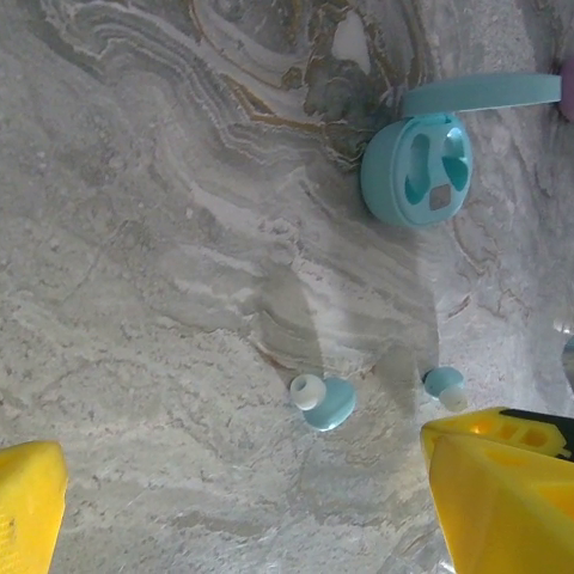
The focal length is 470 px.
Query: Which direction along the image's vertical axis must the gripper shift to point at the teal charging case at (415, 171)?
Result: up
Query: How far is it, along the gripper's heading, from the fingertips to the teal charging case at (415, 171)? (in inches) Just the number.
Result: 4.1
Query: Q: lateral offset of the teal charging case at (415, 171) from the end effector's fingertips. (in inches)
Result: right: 2.4
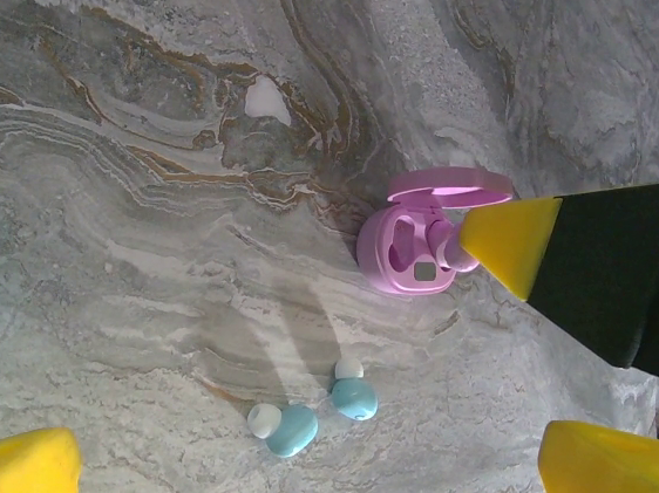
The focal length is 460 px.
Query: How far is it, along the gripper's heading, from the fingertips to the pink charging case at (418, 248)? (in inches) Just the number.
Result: 4.9
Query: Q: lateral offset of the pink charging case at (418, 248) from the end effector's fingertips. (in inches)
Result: right: 2.0
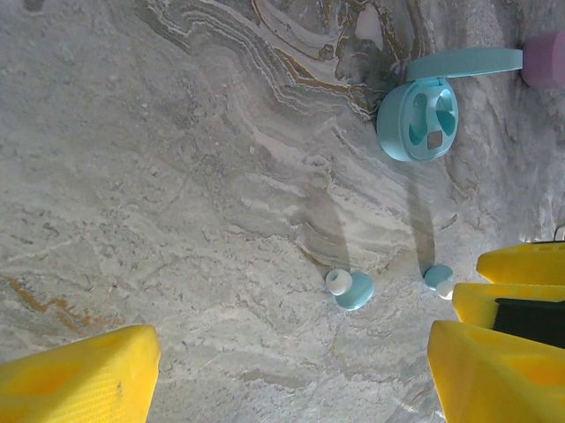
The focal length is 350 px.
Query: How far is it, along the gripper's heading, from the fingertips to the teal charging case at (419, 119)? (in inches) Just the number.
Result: 4.2
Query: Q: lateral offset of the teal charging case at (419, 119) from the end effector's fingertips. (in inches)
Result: right: 2.5
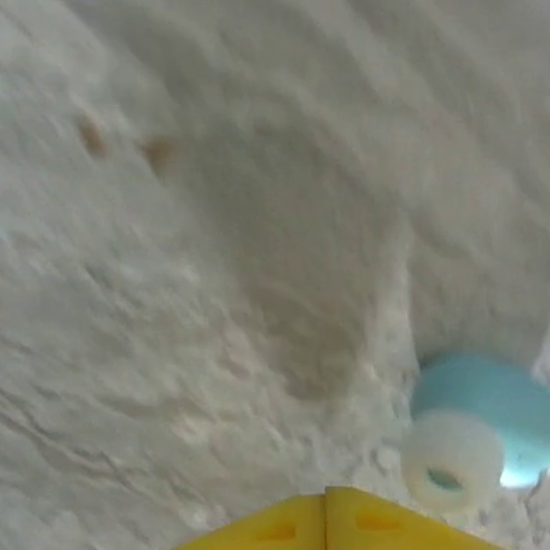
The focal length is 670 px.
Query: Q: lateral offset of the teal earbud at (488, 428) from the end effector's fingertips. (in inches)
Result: right: 0.8
